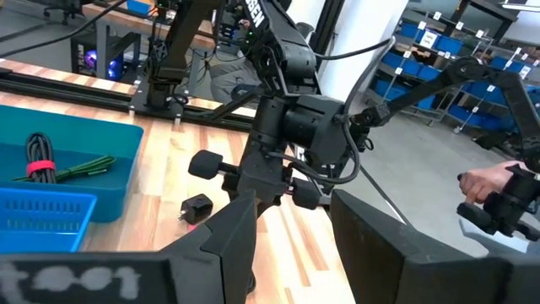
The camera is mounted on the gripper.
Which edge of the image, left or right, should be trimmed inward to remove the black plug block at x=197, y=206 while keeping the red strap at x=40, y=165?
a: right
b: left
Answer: a
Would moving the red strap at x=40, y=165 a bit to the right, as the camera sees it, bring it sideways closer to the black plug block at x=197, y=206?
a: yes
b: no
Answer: a
